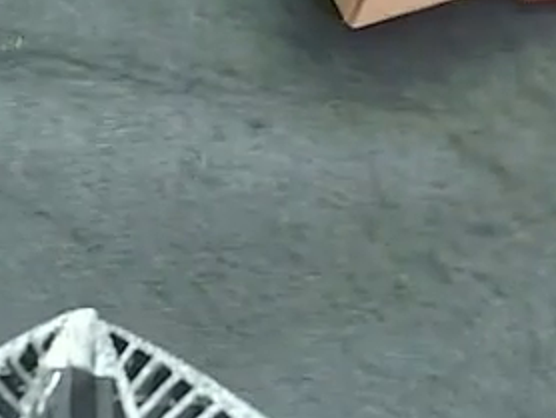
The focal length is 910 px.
**Question:** What is the depth value of pixel 555,271?
**Answer:** approximately 26.6 cm

**Question:** 60 cm: is pixel 447,163 farther than that from the camera?
**Answer:** no

**Question:** Where along the depth axis is pixel 475,339, counting from the camera?
**Answer:** approximately 25.2 cm

**Question:** Tell me which of pixel 487,23 and pixel 307,399 is more distant from the lens.
**Answer:** pixel 487,23

**Question:** Say the depth of pixel 361,393.
**Answer:** approximately 23.8 cm

